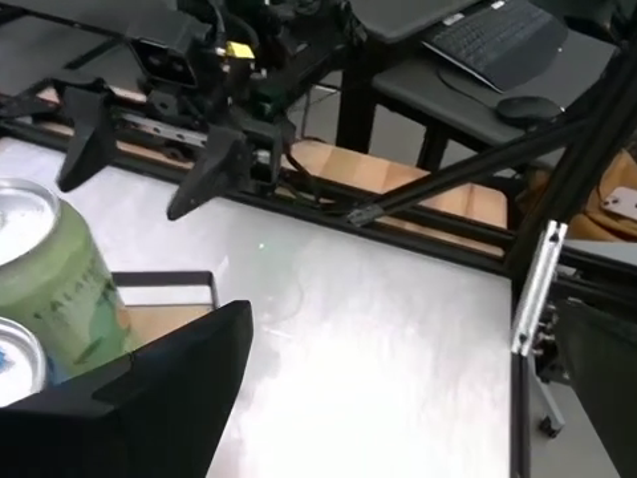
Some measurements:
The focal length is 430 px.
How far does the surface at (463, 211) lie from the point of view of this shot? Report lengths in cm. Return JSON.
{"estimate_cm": 61.0}
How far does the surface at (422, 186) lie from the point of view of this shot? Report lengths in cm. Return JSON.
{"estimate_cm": 47.8}
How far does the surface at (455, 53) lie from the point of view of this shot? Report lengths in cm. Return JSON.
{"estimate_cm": 73.7}
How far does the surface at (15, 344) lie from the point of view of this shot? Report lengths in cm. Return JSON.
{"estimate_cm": 13.6}
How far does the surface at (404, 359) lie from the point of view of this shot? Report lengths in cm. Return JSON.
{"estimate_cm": 44.6}
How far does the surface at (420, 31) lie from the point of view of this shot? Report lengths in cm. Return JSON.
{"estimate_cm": 74.2}
